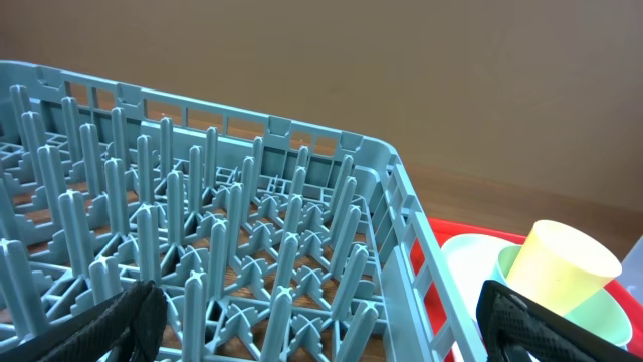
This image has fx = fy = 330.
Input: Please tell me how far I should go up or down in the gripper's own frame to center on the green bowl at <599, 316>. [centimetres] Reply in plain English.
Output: Looking through the wrist camera, the vertical separation between the gripper's forward line and the green bowl at <599, 316> is 18.4 centimetres down.
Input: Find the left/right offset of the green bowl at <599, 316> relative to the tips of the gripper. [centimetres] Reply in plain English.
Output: Centering the tool tip on the green bowl at <599, 316> calls for a sideways translation of 27.0 centimetres right.
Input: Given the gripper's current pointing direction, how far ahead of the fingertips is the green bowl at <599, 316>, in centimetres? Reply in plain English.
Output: Along the gripper's pointing direction, the green bowl at <599, 316> lies ahead of the fingertips by 15.5 centimetres.
